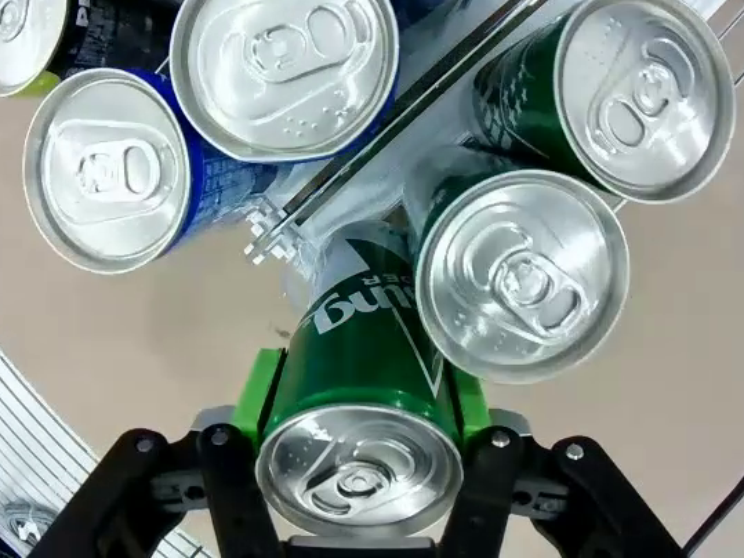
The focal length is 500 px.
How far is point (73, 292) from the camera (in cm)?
27.9
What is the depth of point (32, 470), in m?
0.499
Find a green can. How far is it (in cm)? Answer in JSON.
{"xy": [360, 457], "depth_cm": 9.9}
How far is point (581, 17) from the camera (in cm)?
9.6
